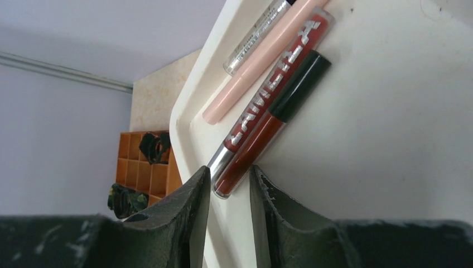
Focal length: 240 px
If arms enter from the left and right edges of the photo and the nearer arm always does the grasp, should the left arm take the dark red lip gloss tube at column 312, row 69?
no
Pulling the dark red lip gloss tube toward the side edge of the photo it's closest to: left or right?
right
